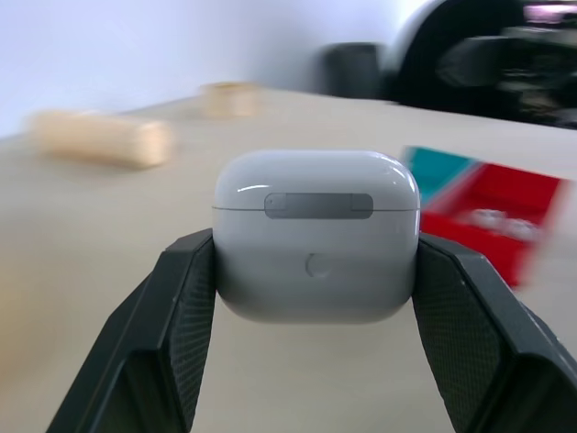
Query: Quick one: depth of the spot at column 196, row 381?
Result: The estimated depth of the spot at column 196, row 381 from the camera is 7.3 cm.
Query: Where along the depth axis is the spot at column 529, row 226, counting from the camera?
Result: The camera is separated from the spot at column 529, row 226 by 32.3 cm.
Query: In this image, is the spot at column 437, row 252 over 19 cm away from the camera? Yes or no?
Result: No.
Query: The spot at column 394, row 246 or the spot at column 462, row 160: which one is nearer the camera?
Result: Between the spot at column 394, row 246 and the spot at column 462, row 160, the lens is nearest to the spot at column 394, row 246.
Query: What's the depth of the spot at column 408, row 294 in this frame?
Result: The image puts the spot at column 408, row 294 at a depth of 8.9 cm.
